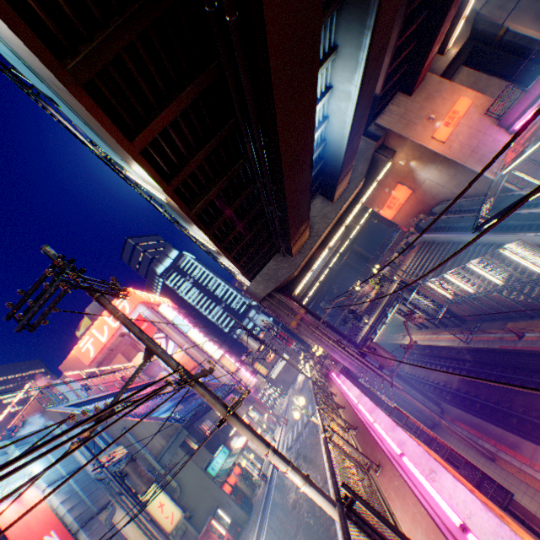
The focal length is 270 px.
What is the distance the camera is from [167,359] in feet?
18.0

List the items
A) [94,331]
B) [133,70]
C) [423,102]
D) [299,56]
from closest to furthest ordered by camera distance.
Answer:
[133,70], [299,56], [423,102], [94,331]

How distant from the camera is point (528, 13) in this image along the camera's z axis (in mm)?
30688

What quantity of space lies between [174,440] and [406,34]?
3132 centimetres

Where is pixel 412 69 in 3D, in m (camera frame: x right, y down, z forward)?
(10.75, -15.15, 20.41)

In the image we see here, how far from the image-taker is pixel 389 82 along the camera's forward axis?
799 inches

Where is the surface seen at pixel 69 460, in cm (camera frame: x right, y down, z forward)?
(-1091, 1036, 1470)

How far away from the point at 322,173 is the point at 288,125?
10.9 m

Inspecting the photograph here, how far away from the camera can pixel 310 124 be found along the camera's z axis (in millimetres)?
9562

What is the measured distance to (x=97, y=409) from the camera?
5.62 meters

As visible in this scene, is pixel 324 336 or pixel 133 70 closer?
pixel 133 70

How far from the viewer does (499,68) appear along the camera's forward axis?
82.5 ft

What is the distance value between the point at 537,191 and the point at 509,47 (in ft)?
114

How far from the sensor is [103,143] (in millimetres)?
7031

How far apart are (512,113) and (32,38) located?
27152mm

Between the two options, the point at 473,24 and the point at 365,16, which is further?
the point at 473,24

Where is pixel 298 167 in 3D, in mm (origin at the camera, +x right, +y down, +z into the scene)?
(1150, -4171, 10984)

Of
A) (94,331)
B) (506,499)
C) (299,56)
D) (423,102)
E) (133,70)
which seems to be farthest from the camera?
(94,331)

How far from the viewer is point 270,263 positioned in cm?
2062

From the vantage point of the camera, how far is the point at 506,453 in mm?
11766

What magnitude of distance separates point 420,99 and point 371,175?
275 inches

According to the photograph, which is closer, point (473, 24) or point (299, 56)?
point (299, 56)

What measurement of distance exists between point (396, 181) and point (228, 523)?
30.5 metres
